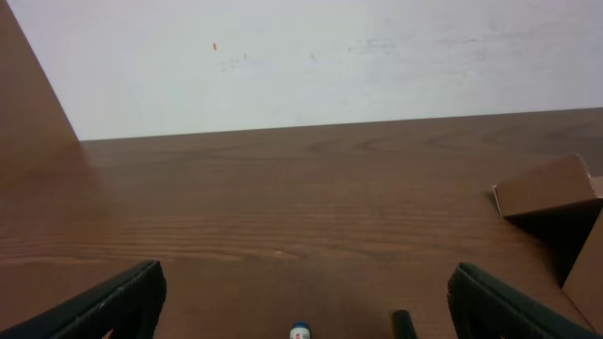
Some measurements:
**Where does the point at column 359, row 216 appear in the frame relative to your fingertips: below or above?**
Above.

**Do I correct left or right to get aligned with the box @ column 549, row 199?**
Right.

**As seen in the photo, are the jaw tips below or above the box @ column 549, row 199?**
Below.

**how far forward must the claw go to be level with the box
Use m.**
0.157 m.

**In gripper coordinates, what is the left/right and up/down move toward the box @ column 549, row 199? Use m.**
0.215 m right; 0.067 m down.

